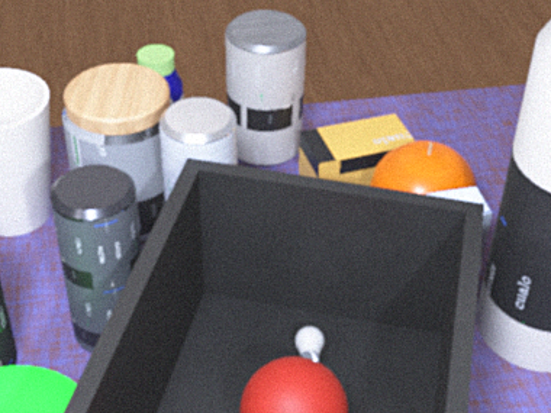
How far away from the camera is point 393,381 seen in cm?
64.7

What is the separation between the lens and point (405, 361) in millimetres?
660

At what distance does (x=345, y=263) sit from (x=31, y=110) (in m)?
0.28

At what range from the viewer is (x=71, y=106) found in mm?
682

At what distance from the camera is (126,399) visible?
55.1cm

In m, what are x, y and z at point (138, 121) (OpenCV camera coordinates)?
(-0.098, -0.061, 0.677)

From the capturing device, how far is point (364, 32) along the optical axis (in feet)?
8.05

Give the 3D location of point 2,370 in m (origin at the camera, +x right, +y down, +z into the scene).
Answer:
(-0.177, 0.106, 0.621)

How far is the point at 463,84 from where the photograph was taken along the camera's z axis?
89.63 inches

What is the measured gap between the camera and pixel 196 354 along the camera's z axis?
2.174 feet

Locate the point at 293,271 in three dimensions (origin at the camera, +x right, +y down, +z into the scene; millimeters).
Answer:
(13, 46, 672)

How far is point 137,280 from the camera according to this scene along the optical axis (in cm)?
55.3

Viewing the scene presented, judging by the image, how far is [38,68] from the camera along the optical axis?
7.529ft
